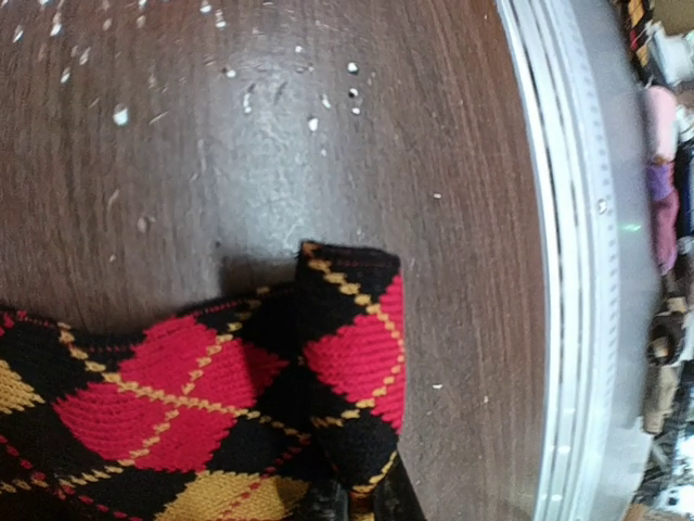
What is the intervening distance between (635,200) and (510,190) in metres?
0.249

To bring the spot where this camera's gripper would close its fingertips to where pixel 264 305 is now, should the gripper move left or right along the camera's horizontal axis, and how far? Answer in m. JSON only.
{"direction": "left", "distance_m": 0.022}

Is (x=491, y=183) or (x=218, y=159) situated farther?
(x=491, y=183)

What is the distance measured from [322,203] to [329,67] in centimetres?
4.0

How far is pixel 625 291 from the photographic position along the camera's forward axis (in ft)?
0.835

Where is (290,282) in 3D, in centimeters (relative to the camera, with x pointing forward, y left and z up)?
(8.7, 1.6, -0.3)

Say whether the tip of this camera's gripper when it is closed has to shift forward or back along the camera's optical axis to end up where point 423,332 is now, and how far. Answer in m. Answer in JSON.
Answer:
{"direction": "forward", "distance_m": 0.022}

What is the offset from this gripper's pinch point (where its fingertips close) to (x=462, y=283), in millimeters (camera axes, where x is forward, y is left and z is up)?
(32, -36, 49)

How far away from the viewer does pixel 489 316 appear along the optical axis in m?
0.136

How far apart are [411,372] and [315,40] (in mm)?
104

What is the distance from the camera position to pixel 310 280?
0.223 feet

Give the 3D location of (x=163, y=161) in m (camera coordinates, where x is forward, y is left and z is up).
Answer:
(0.069, 0.042, 0.024)

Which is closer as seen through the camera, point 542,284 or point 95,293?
point 95,293

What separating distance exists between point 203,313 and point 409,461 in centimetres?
8.7

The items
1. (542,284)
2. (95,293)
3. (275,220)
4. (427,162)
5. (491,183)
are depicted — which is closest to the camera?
(95,293)

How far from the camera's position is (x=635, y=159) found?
0.946ft

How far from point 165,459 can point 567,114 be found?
0.816ft

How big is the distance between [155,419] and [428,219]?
95 millimetres

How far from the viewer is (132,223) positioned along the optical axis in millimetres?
66

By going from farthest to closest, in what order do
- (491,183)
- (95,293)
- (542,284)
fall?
(542,284) → (491,183) → (95,293)

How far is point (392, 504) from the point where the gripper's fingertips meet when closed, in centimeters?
3.1

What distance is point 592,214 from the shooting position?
200 millimetres

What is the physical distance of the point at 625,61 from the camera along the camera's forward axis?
1.031ft

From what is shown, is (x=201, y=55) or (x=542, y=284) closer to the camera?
(x=201, y=55)

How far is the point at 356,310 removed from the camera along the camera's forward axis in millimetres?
67

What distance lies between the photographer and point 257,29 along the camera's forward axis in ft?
0.259

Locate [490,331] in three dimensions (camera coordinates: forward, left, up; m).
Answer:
(0.137, -0.053, -0.024)
